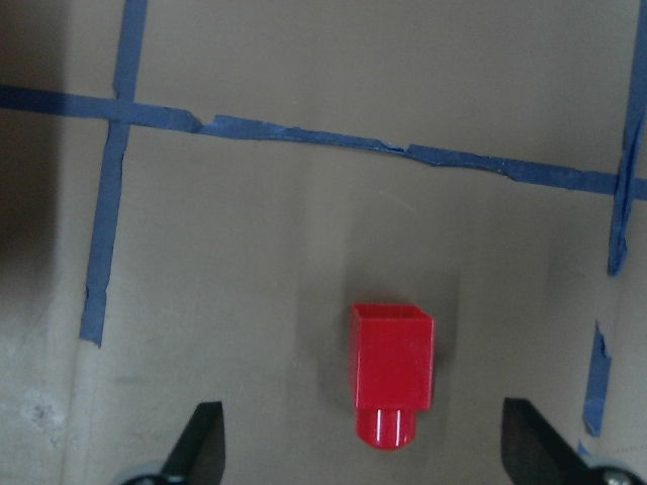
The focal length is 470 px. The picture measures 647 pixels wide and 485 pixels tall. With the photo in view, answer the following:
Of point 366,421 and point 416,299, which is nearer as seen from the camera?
point 366,421

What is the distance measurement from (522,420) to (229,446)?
0.137 meters

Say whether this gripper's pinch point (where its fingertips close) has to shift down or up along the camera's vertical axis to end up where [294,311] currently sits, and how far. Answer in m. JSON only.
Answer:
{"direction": "up", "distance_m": 0.026}

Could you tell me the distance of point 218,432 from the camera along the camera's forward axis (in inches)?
5.53

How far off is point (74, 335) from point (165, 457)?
0.069 meters

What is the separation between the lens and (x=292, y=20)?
0.212 meters

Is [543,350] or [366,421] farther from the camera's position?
[543,350]

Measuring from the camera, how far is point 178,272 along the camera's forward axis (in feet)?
0.698

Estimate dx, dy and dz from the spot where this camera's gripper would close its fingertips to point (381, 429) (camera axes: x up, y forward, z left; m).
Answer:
(-0.019, 0.031, -0.011)

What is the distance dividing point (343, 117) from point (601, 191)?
12.6 cm

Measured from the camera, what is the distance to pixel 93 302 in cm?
21.1

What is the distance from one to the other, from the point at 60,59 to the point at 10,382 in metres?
0.147

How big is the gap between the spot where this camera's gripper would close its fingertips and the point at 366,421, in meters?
0.038

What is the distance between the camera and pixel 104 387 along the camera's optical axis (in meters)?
0.212

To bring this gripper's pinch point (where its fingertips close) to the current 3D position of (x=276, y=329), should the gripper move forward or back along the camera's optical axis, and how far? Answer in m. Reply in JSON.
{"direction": "forward", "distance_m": 0.055}

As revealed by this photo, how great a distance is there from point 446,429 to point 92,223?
0.616 feet

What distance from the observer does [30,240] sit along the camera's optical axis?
20.9 cm

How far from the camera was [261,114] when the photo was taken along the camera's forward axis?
0.698ft

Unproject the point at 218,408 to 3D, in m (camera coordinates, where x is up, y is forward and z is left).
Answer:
(-0.050, 0.141, 0.032)

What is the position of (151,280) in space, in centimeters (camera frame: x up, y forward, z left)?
(-1.7, 21.2, 7.9)

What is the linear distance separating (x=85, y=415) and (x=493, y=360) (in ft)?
0.621

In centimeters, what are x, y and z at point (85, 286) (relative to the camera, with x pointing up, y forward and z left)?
(-2.0, 21.1, 10.8)

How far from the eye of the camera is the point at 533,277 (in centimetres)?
22.1

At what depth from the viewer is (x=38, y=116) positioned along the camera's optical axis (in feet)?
0.683
